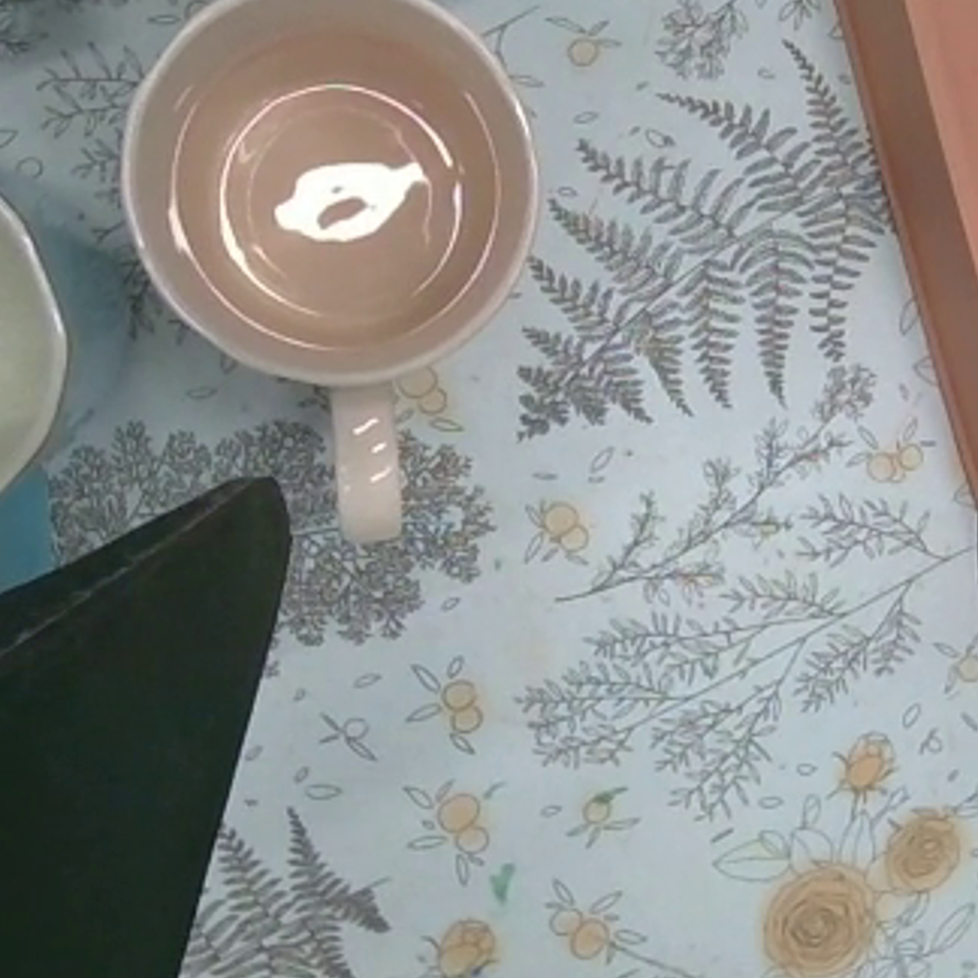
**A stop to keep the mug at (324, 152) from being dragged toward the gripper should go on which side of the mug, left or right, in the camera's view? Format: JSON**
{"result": "right"}

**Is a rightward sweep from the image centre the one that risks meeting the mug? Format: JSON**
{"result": "no"}

